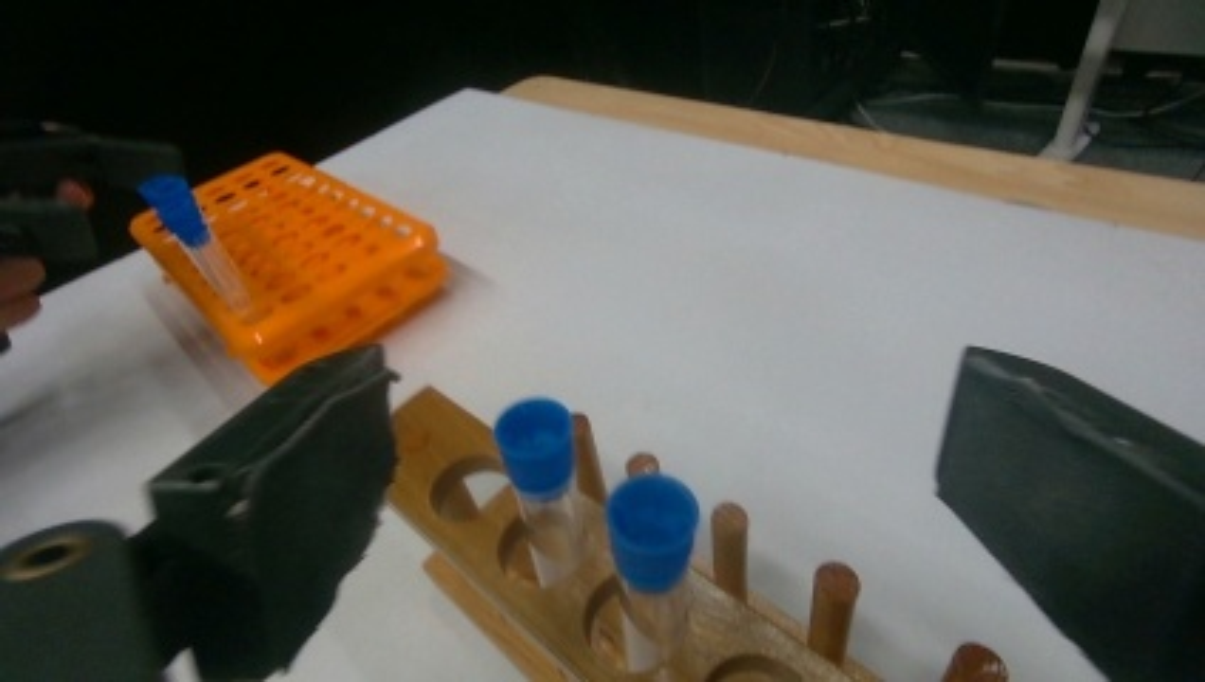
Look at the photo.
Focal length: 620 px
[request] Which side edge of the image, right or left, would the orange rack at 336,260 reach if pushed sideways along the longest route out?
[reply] right
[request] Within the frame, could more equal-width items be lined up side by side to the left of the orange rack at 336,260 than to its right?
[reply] no
